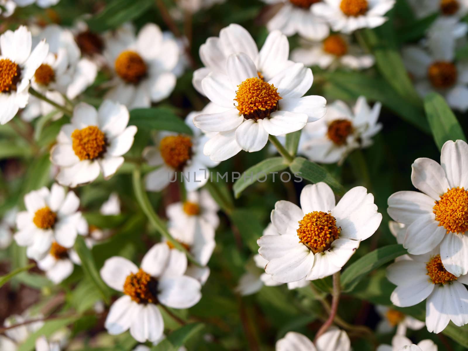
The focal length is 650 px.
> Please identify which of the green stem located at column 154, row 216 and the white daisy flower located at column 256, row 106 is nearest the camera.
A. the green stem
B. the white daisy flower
B.
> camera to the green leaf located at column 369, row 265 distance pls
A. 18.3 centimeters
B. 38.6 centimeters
A.
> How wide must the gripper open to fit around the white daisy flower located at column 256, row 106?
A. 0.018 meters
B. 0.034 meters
B.
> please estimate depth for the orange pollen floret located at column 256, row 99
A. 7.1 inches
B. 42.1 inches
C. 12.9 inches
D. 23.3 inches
A.
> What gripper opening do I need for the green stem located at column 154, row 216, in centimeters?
0.3 centimeters.
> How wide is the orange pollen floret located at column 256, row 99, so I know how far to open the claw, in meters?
0.012 meters.
